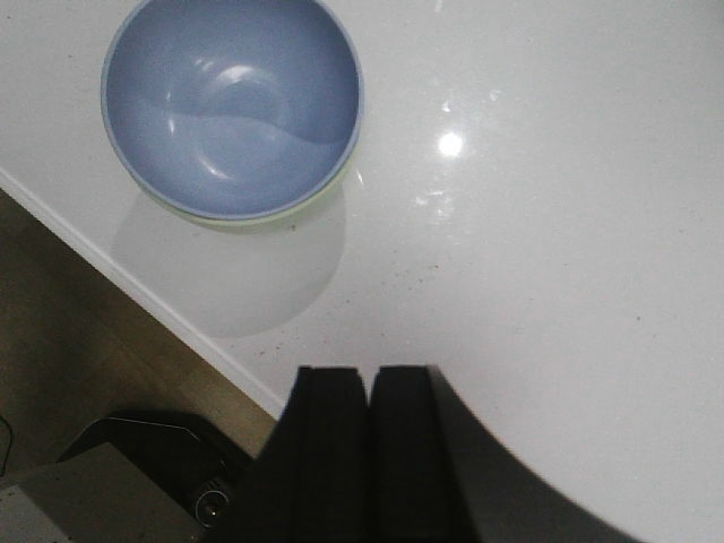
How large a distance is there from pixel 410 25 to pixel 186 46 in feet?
0.538

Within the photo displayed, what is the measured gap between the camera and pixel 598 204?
1.156ft

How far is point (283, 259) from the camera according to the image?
0.340 metres

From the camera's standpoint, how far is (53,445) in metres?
1.005

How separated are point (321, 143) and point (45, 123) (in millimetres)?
190

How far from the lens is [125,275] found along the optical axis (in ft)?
1.107

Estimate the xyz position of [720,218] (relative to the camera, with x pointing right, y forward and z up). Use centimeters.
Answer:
(22.4, 34.9, 2.5)

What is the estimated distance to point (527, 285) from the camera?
0.334 metres

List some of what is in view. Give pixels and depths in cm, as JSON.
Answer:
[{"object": "blue bowl", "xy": [232, 104], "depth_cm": 34.8}]

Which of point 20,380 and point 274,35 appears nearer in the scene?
point 274,35

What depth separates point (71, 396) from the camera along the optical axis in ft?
3.396

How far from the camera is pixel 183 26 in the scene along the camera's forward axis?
0.316 meters

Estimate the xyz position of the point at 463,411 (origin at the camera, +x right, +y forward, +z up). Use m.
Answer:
(0.018, 0.094, -0.026)

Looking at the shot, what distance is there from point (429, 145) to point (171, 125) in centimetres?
16.2

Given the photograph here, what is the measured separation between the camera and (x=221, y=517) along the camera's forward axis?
0.074 metres

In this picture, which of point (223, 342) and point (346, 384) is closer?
point (346, 384)

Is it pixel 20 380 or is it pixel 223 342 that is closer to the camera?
pixel 223 342

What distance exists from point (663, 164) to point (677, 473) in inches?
7.39
